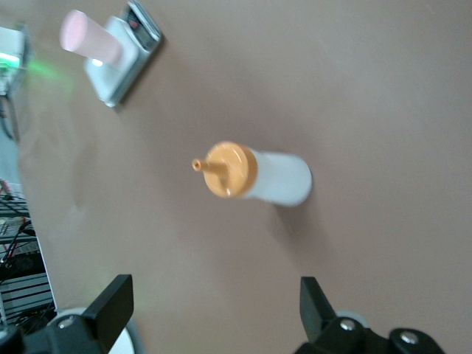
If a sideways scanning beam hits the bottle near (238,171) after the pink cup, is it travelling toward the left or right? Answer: right
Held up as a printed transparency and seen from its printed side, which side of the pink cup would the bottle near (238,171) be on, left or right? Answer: right
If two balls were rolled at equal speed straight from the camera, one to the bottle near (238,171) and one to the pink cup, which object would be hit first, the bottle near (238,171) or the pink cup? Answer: the bottle
